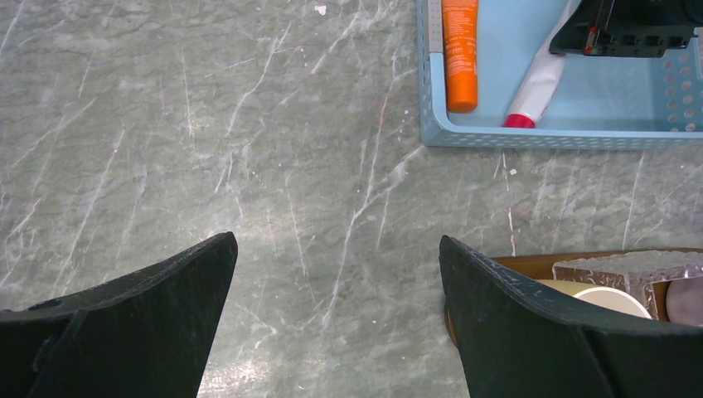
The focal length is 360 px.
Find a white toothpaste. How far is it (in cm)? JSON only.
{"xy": [540, 82], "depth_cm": 35.7}
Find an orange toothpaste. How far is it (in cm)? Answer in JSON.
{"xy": [458, 105], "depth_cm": 35.2}
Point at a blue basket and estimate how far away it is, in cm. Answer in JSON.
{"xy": [626, 105], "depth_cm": 39.2}
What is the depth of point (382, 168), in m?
0.356
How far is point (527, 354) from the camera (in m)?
0.075
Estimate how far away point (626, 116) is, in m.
0.390
